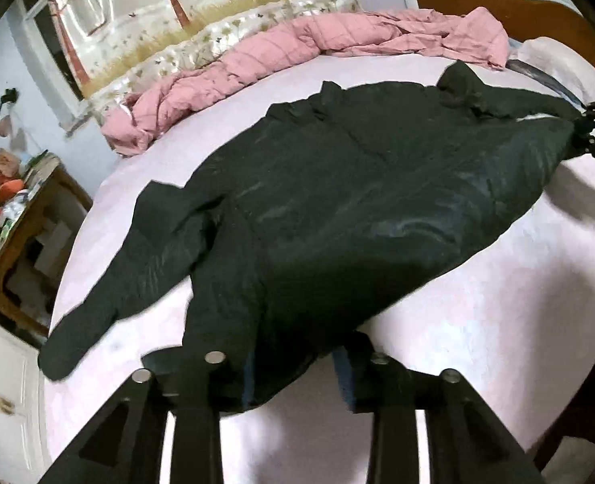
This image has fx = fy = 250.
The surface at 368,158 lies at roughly 28.5 cm from the camera.
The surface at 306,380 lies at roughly 16.6 cm from the camera.
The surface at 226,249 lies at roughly 26.1 cm from the camera.
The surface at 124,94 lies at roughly 75.2 cm from the camera.
